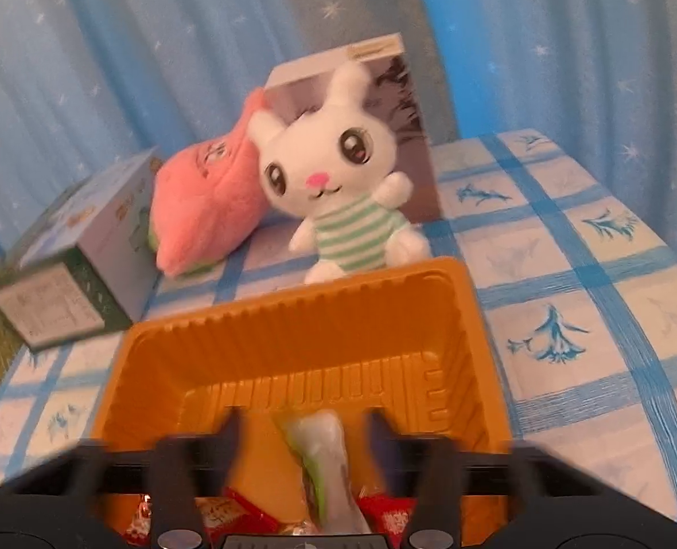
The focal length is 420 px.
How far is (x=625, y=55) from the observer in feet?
1.437

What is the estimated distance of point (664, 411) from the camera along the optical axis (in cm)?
21.7

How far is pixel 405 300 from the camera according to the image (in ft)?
0.955

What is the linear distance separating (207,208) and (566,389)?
0.375 metres

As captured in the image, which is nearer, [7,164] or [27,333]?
[27,333]

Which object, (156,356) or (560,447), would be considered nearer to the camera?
(560,447)

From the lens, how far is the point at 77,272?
40.4 cm

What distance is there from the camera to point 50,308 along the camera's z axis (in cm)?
43.2

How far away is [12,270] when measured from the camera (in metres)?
0.403

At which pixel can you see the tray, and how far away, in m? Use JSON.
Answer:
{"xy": [295, 302], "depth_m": 0.300}

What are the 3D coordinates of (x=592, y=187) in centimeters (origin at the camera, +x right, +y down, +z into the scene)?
(28.1, -10.2, 41.0)

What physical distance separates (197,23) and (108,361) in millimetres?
518

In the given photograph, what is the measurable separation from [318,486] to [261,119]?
342 mm

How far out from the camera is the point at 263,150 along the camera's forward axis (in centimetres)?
37.8

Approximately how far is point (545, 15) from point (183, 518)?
2.097 ft

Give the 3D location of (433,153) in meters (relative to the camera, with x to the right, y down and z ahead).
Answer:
(0.132, -0.168, 0.569)

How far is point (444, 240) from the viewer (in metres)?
0.414

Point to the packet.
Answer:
(323,463)

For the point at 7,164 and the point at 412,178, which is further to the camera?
the point at 7,164
